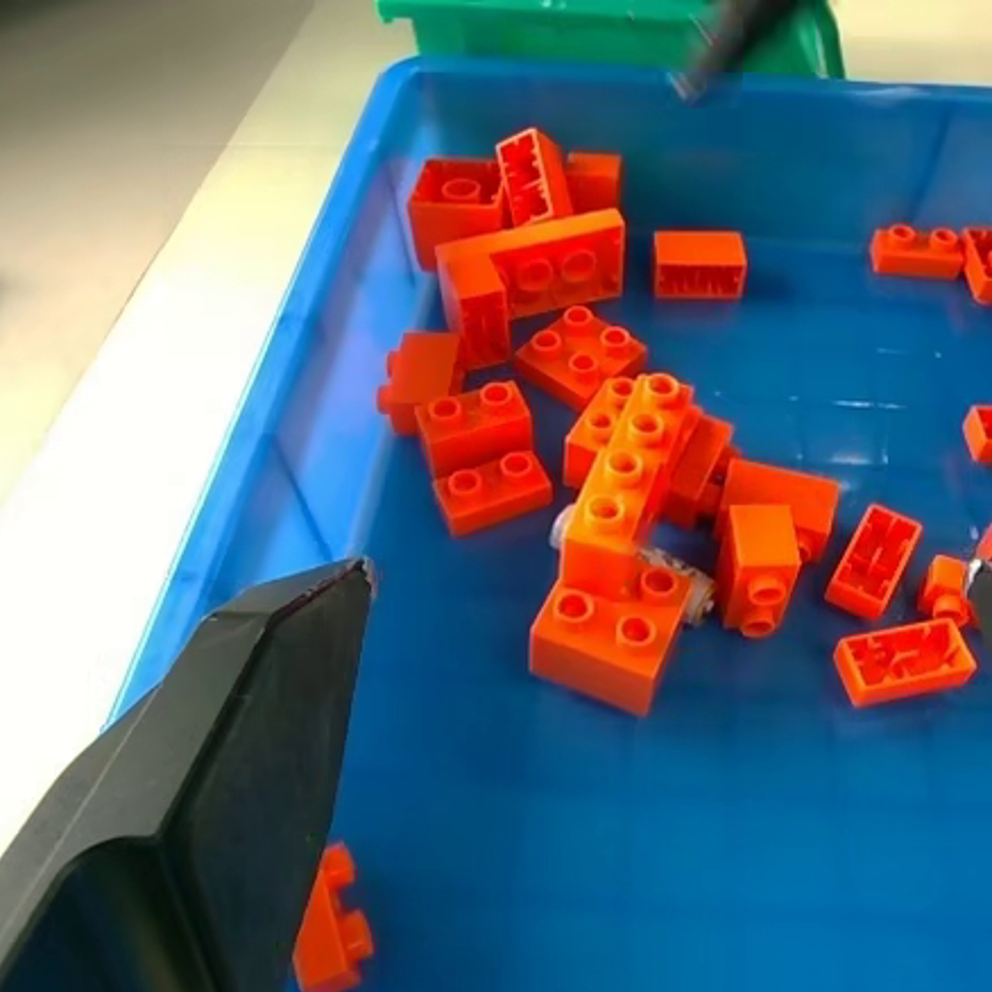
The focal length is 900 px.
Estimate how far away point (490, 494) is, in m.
0.241
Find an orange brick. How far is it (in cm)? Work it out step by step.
Position in the image: (757, 576)
Endpoints: (758, 506), (758, 637)
Span in pixels = 637 - 506 = 131 px
True span ≈ 3.3 cm
Distance = focal length * true span / span in pixels = 900 * 3.3 / 131 = 22.7 cm
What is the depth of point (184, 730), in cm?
6.5
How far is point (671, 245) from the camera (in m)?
0.299
